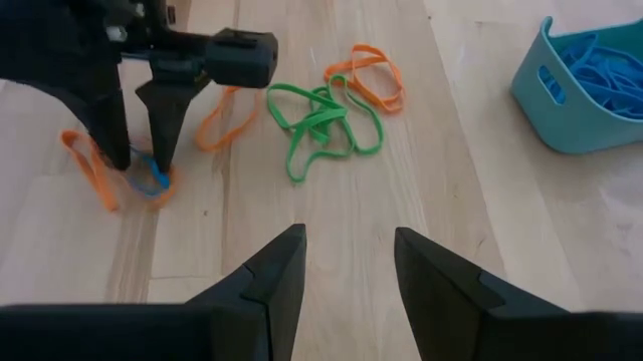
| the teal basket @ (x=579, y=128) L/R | right |
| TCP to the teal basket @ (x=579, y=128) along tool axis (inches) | 5.1 |
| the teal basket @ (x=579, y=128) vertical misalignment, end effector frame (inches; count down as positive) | -0.4 |
